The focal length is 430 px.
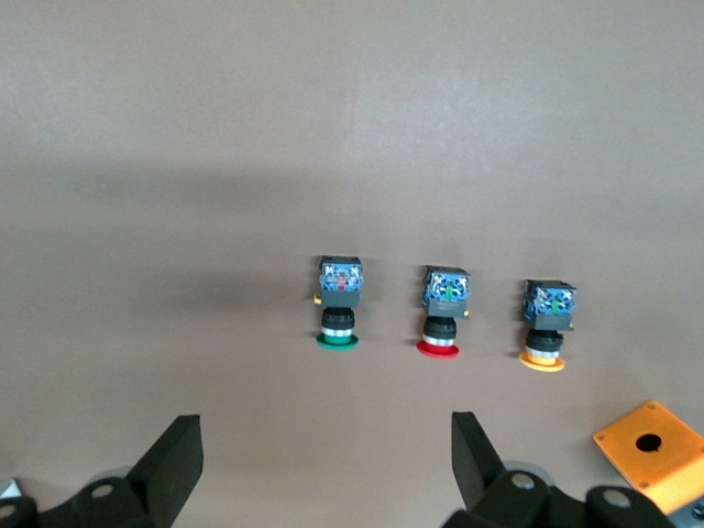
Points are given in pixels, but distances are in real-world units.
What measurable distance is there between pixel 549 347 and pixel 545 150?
170 mm

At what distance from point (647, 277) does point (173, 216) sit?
0.429m

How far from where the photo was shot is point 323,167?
1.170 ft

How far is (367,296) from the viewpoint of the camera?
15.24 inches

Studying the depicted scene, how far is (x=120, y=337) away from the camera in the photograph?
39.1 cm

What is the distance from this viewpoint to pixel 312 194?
1.189 feet

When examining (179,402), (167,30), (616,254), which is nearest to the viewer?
(167,30)

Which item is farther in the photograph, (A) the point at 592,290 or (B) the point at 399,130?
(A) the point at 592,290

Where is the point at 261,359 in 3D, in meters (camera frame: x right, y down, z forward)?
(-0.088, 0.088, 0.400)

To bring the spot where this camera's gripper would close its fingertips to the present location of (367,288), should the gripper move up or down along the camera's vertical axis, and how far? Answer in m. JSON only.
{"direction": "up", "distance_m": 0.039}

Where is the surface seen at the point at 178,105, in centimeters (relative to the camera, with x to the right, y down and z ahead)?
(-14.2, -13.0, 34.1)

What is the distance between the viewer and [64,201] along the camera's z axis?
1.176 ft

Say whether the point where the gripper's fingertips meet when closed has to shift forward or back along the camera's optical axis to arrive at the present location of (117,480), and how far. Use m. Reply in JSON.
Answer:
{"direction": "back", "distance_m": 0.057}

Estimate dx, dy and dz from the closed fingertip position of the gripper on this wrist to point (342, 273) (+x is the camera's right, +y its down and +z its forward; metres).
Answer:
(0.001, -0.053, 0.189)

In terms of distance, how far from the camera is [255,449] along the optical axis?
0.425m

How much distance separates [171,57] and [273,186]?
0.126 metres

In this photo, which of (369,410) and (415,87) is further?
(369,410)

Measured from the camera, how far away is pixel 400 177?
360 mm

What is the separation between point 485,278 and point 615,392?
0.183 m

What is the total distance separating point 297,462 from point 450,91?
0.377 m

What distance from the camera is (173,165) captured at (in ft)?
1.159

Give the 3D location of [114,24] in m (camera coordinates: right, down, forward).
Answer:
(-0.185, -0.186, 0.325)

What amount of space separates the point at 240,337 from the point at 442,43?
30.4 cm

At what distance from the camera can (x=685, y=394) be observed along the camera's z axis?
0.421 m

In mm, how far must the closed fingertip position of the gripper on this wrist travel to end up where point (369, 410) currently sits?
268

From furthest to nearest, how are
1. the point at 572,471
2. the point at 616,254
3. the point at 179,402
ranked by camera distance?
the point at 572,471, the point at 179,402, the point at 616,254

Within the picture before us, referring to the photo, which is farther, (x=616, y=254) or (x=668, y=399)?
(x=668, y=399)
